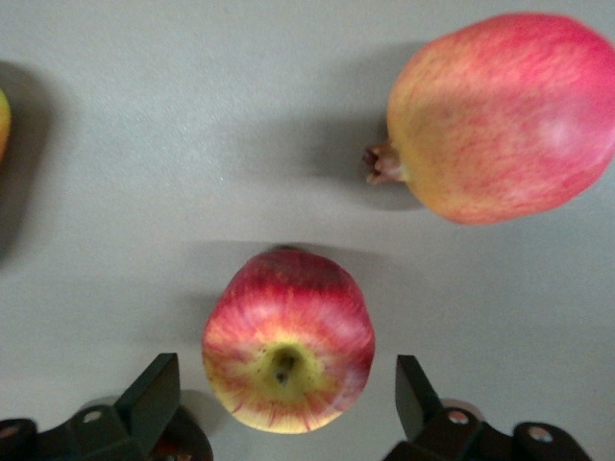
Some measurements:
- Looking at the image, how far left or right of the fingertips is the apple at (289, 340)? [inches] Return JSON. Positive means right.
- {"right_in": 0.1}
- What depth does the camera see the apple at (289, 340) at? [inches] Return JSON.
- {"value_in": 5.2}
